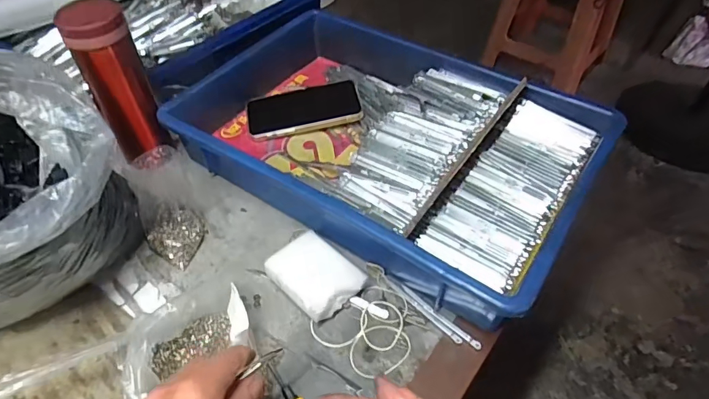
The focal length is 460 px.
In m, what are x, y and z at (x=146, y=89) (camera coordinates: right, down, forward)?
(-0.225, -0.119, 0.492)

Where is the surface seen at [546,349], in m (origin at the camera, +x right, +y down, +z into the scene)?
(0.426, 0.332, 1.032)

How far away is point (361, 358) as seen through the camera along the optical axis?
1.308ft

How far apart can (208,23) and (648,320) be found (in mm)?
1124

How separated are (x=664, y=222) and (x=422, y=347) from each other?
1.100m

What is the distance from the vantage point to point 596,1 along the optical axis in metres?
1.313

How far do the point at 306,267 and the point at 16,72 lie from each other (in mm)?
276

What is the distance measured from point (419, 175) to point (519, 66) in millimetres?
1194

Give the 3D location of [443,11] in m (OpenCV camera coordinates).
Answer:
(0.342, -0.721, 1.777)

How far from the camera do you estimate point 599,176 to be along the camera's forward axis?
1.298m

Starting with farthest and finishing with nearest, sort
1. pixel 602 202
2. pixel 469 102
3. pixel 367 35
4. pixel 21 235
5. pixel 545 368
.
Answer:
1. pixel 602 202
2. pixel 545 368
3. pixel 367 35
4. pixel 469 102
5. pixel 21 235

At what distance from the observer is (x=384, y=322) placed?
417 mm

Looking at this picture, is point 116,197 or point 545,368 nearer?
point 116,197

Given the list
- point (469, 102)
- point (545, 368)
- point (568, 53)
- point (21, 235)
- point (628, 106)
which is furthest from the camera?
point (628, 106)

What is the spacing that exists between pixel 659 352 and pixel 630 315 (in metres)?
0.102

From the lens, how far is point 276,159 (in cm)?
55.0

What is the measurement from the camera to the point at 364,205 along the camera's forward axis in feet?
1.569

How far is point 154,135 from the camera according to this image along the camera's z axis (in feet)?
1.719

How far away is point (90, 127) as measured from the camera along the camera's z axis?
1.131 ft

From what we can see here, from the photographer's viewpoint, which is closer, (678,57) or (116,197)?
(116,197)

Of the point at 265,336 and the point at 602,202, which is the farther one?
the point at 602,202

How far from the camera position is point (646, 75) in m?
1.530

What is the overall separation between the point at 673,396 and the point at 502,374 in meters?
0.351
